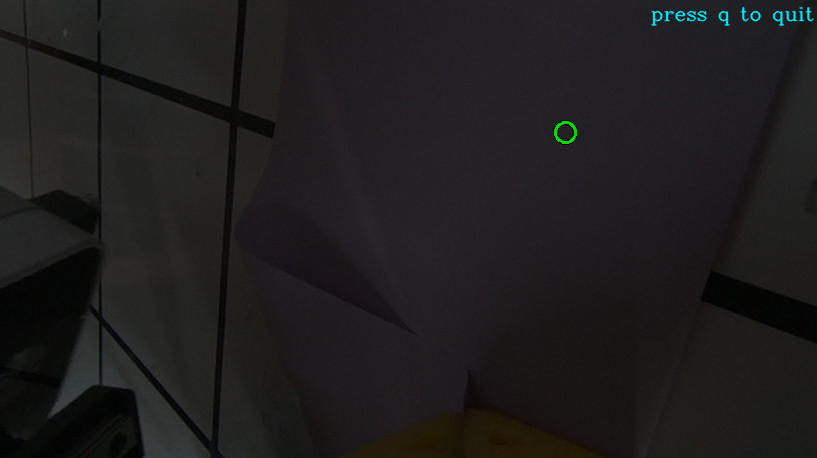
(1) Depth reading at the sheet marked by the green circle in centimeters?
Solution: 7.9
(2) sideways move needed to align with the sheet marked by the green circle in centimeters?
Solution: right by 1.4
